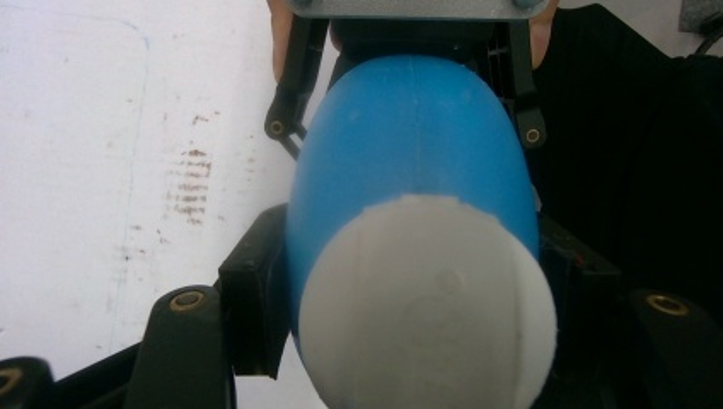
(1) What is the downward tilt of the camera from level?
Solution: 89 degrees
